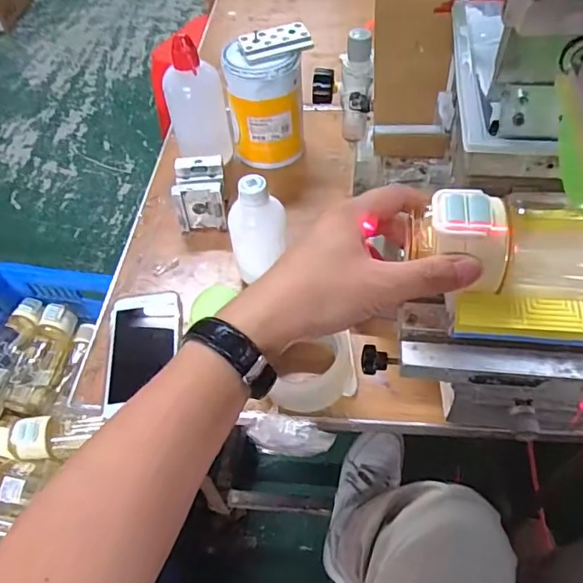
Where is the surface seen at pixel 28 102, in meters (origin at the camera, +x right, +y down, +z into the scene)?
(-1.137, -0.820, 2.219)

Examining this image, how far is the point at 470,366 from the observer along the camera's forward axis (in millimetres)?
355

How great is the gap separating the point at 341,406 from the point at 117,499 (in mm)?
302

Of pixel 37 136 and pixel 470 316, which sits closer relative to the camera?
pixel 470 316

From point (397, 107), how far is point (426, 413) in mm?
326

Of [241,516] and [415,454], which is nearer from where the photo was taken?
[241,516]

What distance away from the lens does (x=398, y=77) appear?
20.90 inches

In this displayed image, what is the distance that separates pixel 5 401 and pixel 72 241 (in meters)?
0.836

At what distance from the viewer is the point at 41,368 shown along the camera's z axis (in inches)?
40.29

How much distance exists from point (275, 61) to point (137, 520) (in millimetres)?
579

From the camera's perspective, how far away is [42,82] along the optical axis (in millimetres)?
2305

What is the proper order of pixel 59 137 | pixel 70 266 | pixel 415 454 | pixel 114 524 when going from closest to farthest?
pixel 114 524 → pixel 415 454 → pixel 70 266 → pixel 59 137

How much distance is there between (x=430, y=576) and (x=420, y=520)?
57 mm

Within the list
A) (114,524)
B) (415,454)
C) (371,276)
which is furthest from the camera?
(415,454)

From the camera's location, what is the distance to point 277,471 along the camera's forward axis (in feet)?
3.756

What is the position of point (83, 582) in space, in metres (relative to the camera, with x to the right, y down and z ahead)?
(-0.099, 0.139, 0.244)

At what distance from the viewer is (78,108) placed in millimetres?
2156

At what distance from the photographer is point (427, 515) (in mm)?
496

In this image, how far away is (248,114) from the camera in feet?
2.272

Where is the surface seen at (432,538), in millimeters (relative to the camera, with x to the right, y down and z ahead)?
(129, 226, 469)

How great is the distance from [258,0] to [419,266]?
0.973m

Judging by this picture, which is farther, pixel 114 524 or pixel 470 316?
pixel 470 316

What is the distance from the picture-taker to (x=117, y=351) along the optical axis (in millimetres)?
579
